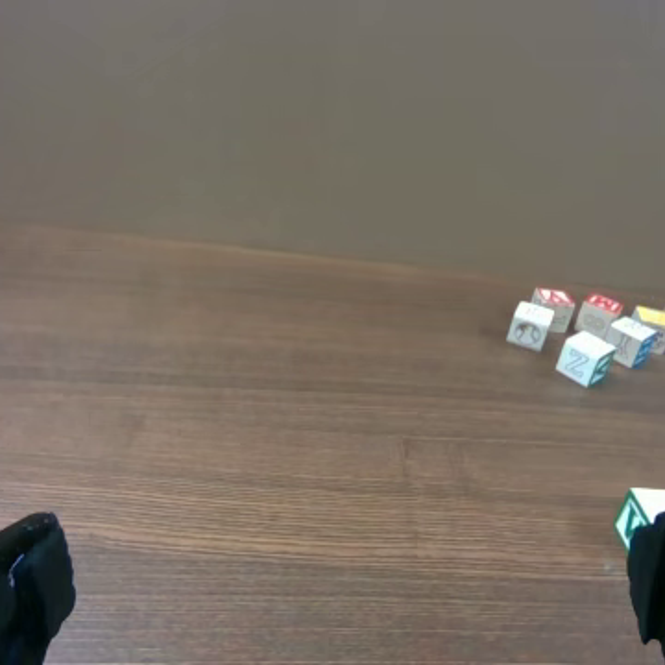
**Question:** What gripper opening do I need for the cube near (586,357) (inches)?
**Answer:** 1.4 in

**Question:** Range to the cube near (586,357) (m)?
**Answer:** 0.468 m

